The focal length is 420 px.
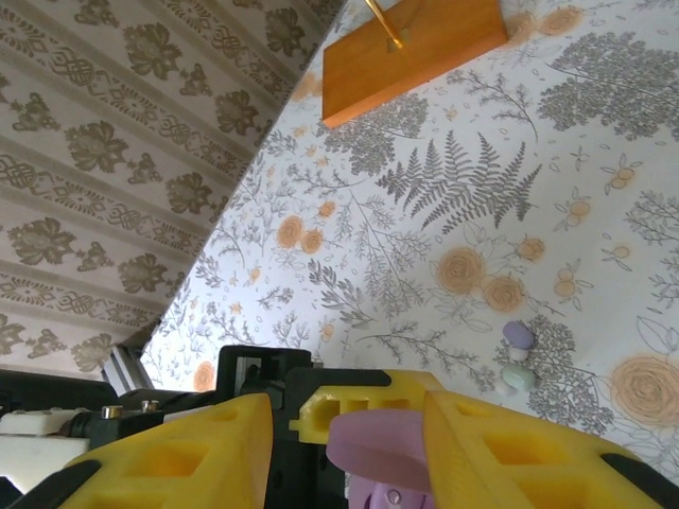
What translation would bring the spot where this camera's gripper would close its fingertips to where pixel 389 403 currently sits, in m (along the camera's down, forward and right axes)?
(0.016, 0.049, 0.015)

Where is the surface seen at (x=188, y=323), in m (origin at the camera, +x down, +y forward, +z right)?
(0.093, 0.548, -0.205)

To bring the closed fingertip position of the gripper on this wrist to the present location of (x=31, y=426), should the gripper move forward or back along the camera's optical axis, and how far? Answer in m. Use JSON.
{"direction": "forward", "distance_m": 0.023}

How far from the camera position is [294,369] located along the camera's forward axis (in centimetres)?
15.2

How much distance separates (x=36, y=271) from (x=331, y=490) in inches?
21.45

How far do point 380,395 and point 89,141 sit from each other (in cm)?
53.7

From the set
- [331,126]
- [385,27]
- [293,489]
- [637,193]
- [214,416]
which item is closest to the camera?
[214,416]

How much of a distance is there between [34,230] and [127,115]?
0.188m

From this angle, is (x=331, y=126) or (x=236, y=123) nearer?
(x=331, y=126)

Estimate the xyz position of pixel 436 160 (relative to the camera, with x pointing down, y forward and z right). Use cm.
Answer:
(-8.9, 39.4, 8.9)

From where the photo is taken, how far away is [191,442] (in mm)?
71

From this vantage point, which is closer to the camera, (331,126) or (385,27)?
(385,27)

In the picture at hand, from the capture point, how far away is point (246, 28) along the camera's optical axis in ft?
1.912

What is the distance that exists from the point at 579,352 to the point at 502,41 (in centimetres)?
29.0

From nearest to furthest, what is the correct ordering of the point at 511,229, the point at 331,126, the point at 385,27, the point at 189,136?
the point at 511,229
the point at 385,27
the point at 331,126
the point at 189,136

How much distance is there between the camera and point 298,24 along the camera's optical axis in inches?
24.79

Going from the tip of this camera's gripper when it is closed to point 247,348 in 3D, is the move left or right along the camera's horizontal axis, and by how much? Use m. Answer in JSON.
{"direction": "left", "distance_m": 0.041}

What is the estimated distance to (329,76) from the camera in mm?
508

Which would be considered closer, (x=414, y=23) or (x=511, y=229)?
(x=511, y=229)

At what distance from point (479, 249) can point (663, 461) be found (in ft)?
0.578

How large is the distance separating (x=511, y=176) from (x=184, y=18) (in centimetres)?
46.0

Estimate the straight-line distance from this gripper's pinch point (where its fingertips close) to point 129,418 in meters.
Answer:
0.065

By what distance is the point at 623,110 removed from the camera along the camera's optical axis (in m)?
0.307

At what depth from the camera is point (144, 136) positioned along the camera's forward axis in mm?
555

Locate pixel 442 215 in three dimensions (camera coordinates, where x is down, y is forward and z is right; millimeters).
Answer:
(-34, 370, 90)

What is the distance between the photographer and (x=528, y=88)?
0.360m

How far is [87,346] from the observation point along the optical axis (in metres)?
0.617
